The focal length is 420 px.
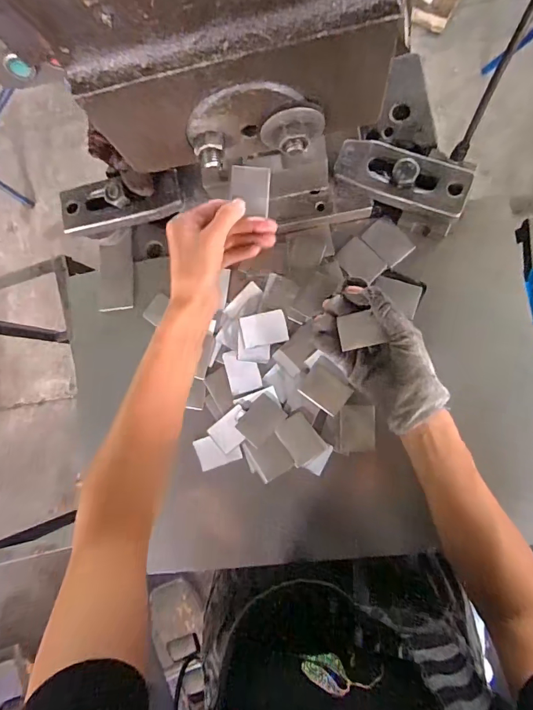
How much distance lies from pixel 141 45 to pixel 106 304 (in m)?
0.33

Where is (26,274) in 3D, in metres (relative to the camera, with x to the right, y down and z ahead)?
(-0.450, -0.152, 0.783)

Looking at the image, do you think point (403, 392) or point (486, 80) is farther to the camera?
point (486, 80)

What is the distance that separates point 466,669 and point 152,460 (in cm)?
24.6

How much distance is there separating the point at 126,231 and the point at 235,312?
16.4cm

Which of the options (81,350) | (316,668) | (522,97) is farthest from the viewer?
(522,97)

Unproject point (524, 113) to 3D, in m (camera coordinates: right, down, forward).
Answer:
(0.748, -0.699, 1.210)

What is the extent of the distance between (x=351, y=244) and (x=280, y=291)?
93mm

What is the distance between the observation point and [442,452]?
364 mm

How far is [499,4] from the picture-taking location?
130.5 centimetres

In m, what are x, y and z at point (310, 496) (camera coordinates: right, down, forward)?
(0.048, 0.154, 0.456)

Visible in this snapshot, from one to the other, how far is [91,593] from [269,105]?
1.066 ft

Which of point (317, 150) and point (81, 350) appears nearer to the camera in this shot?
point (317, 150)

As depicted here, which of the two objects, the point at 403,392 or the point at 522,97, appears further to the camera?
the point at 522,97

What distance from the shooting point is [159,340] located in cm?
33.5

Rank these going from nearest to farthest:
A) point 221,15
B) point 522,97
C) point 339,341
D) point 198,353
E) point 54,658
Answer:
point 221,15, point 54,658, point 198,353, point 339,341, point 522,97

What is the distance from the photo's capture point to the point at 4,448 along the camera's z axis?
1388 millimetres

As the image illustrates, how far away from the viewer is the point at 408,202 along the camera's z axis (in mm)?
416

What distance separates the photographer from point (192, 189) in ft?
1.50

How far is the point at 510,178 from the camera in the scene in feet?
4.03

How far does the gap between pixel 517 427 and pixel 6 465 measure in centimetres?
147.7

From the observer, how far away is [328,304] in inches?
15.82

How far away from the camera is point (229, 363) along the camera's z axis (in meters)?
0.45
